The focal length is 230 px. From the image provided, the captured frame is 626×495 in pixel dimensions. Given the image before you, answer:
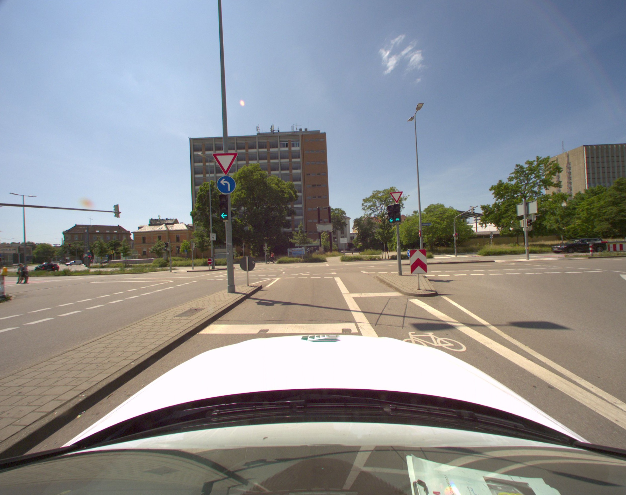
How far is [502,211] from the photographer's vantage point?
39856 mm

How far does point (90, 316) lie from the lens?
592 cm

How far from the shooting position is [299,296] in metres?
7.23

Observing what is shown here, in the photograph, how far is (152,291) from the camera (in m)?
10.0

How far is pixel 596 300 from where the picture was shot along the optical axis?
5.75 m

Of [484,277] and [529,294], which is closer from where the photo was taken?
[529,294]

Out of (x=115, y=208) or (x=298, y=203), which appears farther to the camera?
(x=298, y=203)

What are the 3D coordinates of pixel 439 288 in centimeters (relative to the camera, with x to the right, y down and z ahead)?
(409, 142, 787)

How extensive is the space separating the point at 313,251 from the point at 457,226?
24439mm

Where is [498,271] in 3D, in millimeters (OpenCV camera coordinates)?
(8611, 1191, 11151)

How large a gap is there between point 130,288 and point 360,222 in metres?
65.7

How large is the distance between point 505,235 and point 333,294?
162 ft

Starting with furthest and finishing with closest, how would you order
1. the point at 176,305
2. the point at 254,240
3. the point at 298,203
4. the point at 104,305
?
the point at 298,203
the point at 254,240
the point at 104,305
the point at 176,305

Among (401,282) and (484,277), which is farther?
(484,277)

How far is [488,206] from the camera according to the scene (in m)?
41.3

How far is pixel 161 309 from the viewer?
242 inches

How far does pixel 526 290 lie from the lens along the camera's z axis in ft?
23.3

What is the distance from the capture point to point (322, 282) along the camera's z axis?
10.2 metres

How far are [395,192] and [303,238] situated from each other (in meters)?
25.8

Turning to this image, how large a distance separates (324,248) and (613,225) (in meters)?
50.6

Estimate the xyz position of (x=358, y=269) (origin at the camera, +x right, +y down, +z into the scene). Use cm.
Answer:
(279, 156, 1613)

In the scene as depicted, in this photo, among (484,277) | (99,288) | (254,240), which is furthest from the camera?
(254,240)

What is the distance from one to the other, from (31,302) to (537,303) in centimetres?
1679
